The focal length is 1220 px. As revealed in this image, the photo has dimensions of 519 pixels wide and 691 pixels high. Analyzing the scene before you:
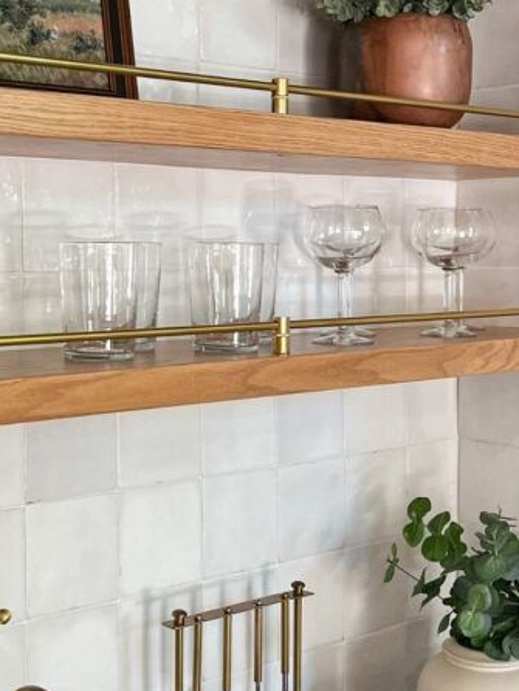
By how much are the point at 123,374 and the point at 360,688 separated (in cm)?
79

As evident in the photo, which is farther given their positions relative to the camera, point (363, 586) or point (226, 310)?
point (363, 586)

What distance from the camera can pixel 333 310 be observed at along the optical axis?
5.36ft

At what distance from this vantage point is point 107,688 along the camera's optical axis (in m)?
1.43

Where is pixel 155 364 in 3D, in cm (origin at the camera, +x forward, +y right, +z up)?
(117, -10, -2)

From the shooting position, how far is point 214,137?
3.94 ft

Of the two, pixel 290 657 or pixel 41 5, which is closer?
pixel 41 5

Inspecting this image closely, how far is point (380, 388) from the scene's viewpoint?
1.72 m

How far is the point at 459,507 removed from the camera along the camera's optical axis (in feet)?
6.05

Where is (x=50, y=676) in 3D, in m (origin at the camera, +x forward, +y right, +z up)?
(1.38, -0.23, -0.37)

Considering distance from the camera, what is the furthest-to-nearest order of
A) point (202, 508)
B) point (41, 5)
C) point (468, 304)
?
point (468, 304), point (202, 508), point (41, 5)

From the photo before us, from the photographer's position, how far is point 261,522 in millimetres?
1580

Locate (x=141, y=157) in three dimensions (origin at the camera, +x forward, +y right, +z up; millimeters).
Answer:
(1332, -130, 207)

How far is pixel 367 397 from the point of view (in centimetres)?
170

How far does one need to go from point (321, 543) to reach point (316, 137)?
61cm

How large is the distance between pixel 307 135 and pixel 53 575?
56 cm

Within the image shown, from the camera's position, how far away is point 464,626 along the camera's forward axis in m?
1.51

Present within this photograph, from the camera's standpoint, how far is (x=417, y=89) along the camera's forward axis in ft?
4.90

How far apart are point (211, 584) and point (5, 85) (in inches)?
26.3

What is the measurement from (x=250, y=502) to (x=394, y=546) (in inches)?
9.6

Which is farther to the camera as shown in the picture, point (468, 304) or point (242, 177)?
point (468, 304)

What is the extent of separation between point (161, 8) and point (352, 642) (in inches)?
34.9

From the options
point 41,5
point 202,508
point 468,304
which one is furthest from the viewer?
point 468,304
